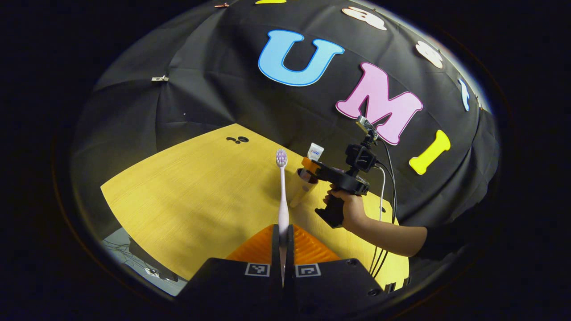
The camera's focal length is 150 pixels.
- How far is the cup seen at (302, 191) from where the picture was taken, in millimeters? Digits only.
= 389
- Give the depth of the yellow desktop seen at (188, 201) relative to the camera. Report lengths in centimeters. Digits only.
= 28.5
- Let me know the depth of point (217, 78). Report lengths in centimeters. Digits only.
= 53.9
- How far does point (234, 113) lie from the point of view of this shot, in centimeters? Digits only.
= 68.7
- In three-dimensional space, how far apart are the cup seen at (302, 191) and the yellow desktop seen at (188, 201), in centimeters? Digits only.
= 30.9
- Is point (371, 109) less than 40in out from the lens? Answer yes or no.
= yes
